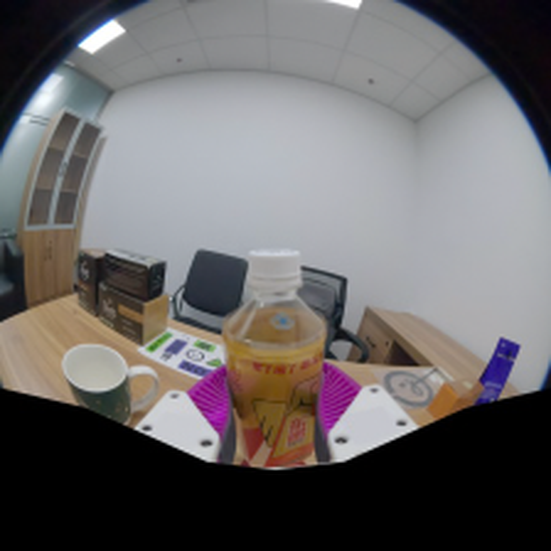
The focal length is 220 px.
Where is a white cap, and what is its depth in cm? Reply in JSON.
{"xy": [276, 269], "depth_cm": 10.0}
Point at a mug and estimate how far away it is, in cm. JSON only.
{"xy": [107, 372], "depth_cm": 18.7}
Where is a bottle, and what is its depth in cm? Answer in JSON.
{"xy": [274, 343], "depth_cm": 9.1}
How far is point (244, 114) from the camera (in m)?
1.360
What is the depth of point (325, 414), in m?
0.081
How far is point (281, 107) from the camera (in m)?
1.354
